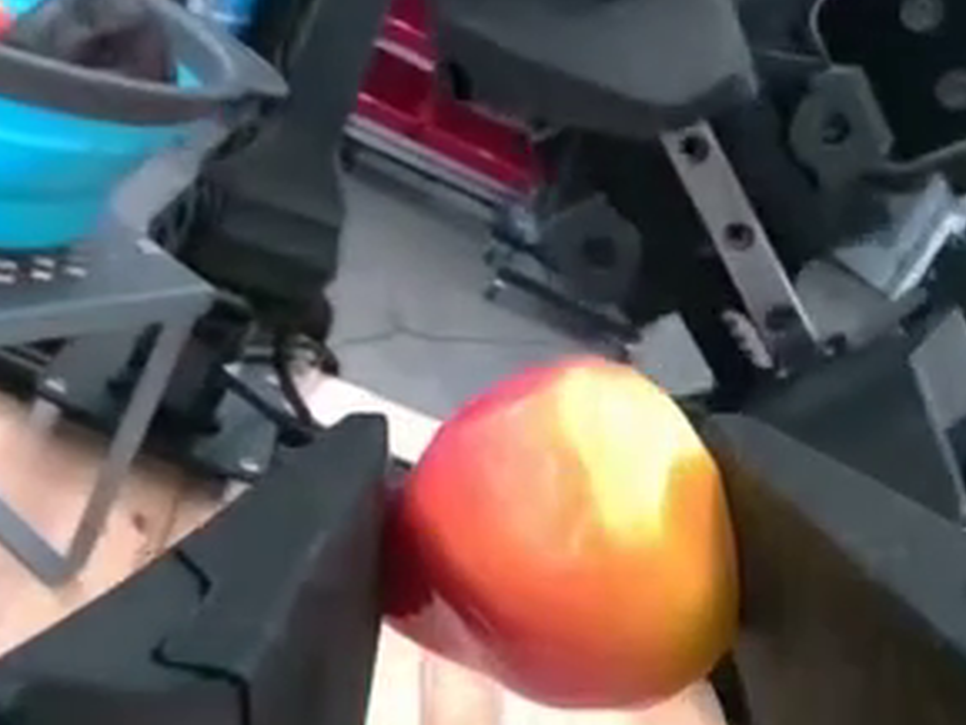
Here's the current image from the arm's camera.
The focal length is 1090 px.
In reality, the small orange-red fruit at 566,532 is 1.1 inches wide.
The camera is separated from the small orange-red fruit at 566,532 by 3.2 inches.
